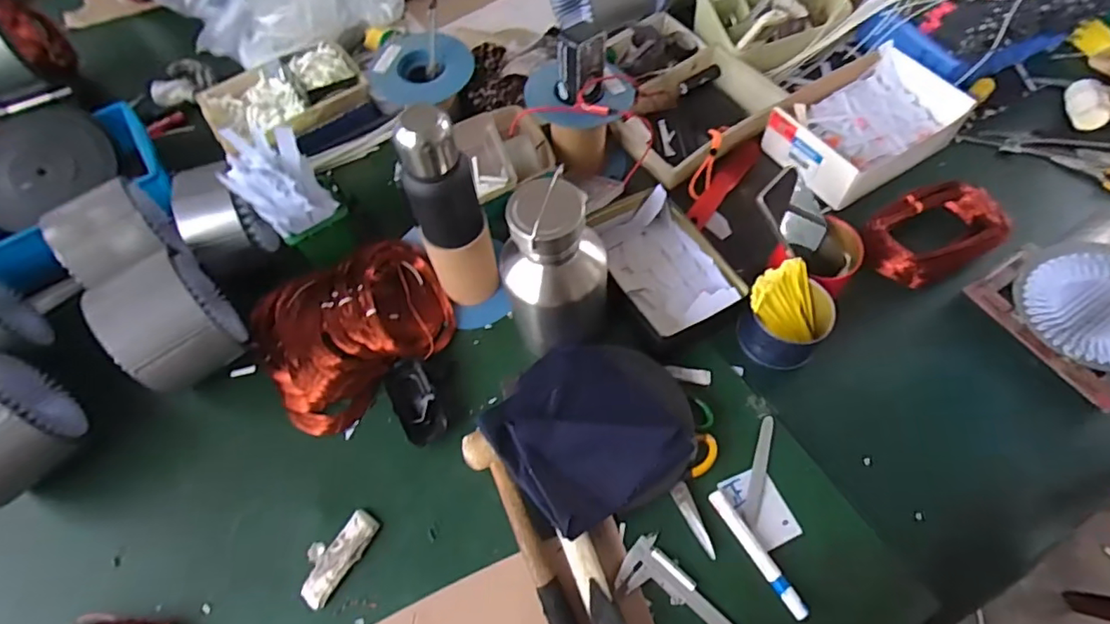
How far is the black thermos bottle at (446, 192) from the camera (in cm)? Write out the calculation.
Edge pixels: (413, 104), (479, 304)
Real size ~ 24.7 cm
Size in pixels = sqrt((479 - 413)**2 + (304 - 104)**2) = 211 px
Focal length ~ 560 px
Depth = focal length * real size / size in pixels = 560 * 24.7 / 211 = 65.6 cm
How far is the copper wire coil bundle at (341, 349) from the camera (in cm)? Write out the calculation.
Edge pixels: (271, 381), (443, 289)
Real size ~ 26.4 cm
Size in pixels = sqrt((443 - 271)**2 + (381 - 289)**2) = 195 px
Depth = focal length * real size / size in pixels = 560 * 26.4 / 195 = 75.8 cm
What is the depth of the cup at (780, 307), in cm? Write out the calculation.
Edge pixels: (742, 350), (822, 287)
Real size ~ 12.7 cm
Size in pixels = sqrt((822 - 742)**2 + (350 - 287)**2) = 102 px
Depth = focal length * real size / size in pixels = 560 * 12.7 / 102 = 69.7 cm
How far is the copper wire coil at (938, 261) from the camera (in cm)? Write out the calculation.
Edge pixels: (873, 267), (991, 195)
Real size ~ 19.4 cm
Size in pixels = sqrt((991 - 873)**2 + (267 - 195)**2) = 138 px
Depth = focal length * real size / size in pixels = 560 * 19.4 / 138 = 78.7 cm
